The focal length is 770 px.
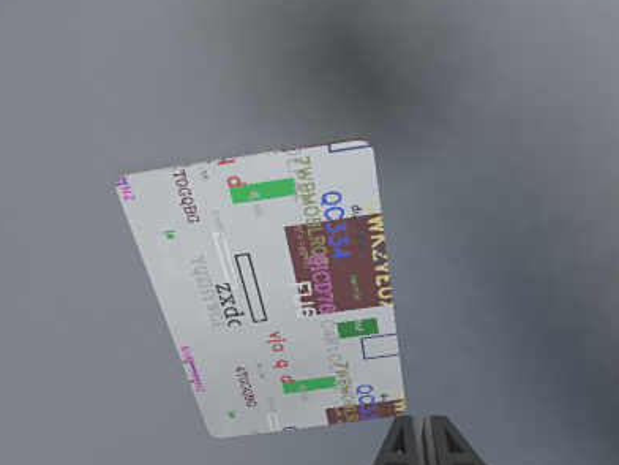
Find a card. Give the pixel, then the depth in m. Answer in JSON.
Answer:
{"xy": [273, 285], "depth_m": 0.177}

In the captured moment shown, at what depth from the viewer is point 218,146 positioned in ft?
0.512

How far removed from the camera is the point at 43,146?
6.10 inches

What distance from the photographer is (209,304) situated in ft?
0.591

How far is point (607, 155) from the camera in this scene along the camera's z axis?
16.0 cm

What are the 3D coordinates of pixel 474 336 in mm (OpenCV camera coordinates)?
(41, 26, 190)

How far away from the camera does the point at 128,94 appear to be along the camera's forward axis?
149 mm

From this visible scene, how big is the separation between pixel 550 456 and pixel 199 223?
0.126 metres

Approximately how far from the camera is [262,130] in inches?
6.07

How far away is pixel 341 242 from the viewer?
170mm

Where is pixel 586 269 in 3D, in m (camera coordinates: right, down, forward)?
(0.064, 0.009, 0.178)

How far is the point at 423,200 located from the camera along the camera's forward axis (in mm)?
165
